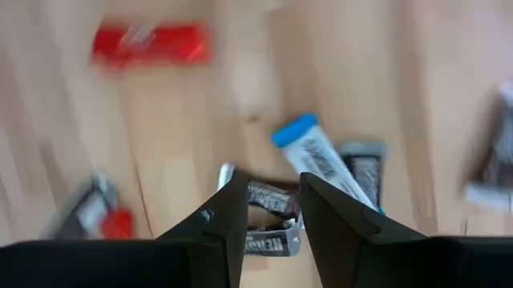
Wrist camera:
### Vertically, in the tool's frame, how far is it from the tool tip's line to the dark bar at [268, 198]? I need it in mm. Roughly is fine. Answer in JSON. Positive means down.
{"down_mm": 50}

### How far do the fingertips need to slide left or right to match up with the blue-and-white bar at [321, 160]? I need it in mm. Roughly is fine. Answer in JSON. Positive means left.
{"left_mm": -35}

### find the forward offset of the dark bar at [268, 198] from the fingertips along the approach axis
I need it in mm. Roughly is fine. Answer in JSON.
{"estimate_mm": 70}

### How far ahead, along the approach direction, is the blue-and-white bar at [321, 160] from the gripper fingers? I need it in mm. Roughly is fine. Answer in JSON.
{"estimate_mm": 68}

